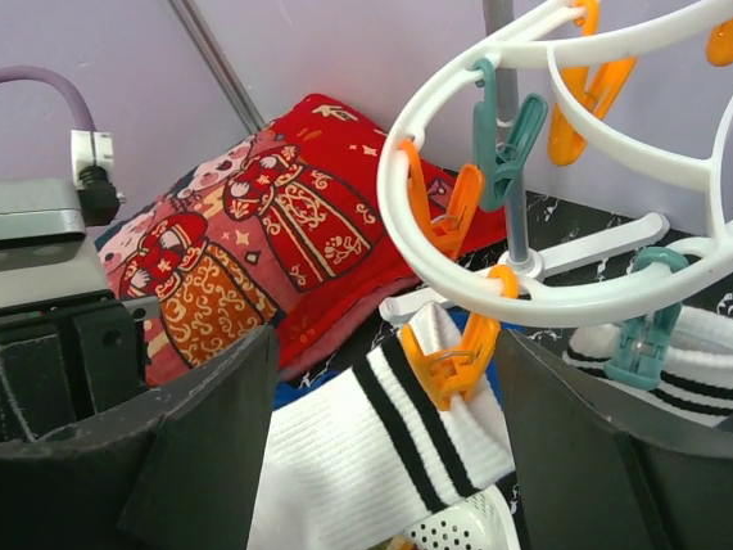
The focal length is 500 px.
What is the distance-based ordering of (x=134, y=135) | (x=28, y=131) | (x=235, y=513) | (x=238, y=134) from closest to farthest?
(x=235, y=513) → (x=28, y=131) → (x=134, y=135) → (x=238, y=134)

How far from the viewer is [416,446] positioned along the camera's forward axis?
205 mm

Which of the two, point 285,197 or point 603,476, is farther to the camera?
point 285,197

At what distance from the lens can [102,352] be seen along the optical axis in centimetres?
21.8

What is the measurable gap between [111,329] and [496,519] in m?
0.37

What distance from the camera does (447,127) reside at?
0.72 meters

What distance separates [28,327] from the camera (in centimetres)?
20.6

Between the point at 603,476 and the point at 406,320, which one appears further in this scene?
the point at 406,320

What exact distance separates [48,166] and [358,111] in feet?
1.61

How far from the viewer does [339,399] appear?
222 millimetres

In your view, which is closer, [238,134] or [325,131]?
[325,131]

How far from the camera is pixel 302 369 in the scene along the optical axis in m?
0.66

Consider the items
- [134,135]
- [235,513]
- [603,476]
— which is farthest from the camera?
[134,135]

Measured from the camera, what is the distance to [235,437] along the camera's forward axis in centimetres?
11.0

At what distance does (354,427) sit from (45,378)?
0.414 feet

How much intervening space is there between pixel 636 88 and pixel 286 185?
1.338ft

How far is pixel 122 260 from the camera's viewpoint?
65.0 cm

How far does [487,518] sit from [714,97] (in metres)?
0.46

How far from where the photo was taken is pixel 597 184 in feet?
2.09

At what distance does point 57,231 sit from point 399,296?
507 millimetres

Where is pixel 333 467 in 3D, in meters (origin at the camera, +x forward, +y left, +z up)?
(0.209, 0.014, -0.080)

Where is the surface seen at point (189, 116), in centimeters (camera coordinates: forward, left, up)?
(94.2, 32.8, 29.4)

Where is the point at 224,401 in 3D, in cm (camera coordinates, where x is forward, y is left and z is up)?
(10.2, 2.9, -2.5)
